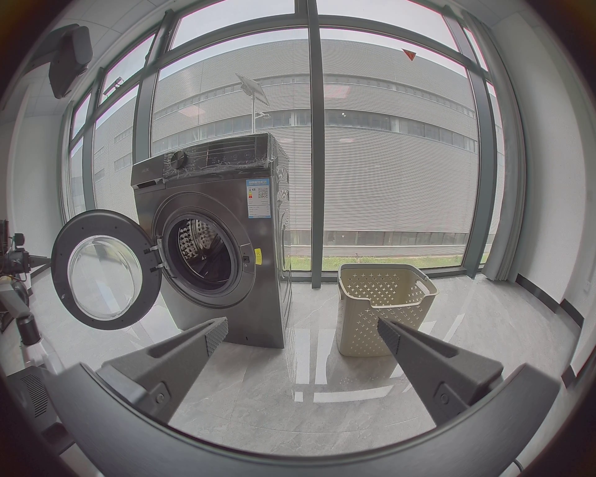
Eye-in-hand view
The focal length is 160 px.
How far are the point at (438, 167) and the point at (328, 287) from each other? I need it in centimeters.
121.7 centimeters

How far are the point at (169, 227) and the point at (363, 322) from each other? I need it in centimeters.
77.9 centimeters

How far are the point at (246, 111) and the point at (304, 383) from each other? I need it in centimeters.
154.0 centimeters

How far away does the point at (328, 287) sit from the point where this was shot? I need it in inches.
44.0 inches

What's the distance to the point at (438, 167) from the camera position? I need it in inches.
35.3 inches

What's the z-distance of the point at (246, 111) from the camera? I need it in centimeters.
90.6 centimeters

